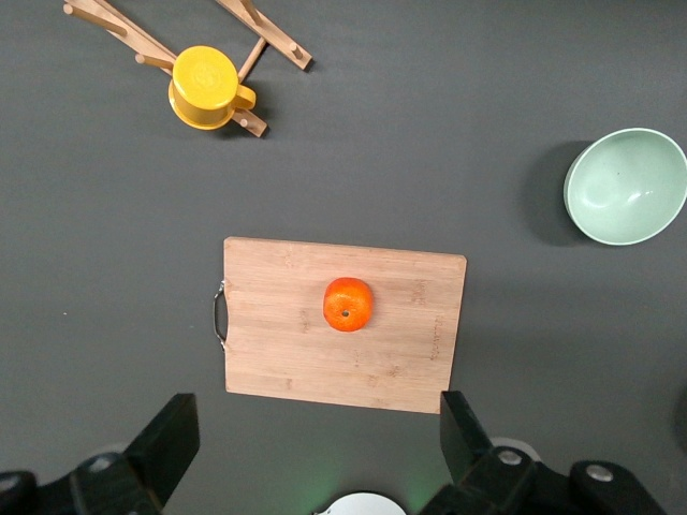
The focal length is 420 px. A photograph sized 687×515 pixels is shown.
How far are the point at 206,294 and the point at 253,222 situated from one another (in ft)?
0.429

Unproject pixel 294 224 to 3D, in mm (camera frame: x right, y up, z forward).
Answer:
(-72, 51, 575)

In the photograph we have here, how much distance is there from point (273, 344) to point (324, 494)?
0.273 m

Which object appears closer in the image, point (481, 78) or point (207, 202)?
point (481, 78)

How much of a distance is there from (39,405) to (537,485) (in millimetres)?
814

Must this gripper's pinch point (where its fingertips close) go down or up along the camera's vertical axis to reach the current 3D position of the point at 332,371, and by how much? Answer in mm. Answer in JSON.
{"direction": "down", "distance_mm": 98}

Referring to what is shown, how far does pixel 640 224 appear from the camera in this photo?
0.506 m

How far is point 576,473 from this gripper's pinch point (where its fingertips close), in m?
0.093

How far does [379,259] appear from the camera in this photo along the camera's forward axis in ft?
1.848

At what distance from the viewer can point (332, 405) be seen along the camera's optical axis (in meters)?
0.632

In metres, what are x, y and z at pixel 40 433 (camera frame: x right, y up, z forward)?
(-0.510, -0.286, 0.687)

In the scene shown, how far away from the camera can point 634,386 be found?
0.591 m

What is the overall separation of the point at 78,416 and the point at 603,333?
0.817m

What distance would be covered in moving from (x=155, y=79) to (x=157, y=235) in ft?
0.685

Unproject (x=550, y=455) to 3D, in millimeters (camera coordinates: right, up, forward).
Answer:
(309, -294, 626)

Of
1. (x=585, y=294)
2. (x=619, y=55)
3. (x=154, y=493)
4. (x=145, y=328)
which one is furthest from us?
(x=145, y=328)

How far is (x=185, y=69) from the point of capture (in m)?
0.427

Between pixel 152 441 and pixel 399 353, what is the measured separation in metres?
0.501

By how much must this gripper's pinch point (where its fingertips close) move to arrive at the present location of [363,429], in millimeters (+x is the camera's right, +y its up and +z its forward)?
(36, -196, 474)

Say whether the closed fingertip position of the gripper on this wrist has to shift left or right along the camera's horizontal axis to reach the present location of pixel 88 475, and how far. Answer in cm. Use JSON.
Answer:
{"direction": "left", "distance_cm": 5.2}

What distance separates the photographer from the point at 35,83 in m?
0.555

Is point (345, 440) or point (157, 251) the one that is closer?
point (157, 251)

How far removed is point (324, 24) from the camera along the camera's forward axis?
1.685 ft

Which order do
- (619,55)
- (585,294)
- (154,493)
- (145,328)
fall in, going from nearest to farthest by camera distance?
(154,493) < (619,55) < (585,294) < (145,328)

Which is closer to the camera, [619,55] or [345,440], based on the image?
[619,55]

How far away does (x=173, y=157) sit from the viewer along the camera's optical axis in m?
0.565

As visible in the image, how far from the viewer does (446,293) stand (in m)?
0.567
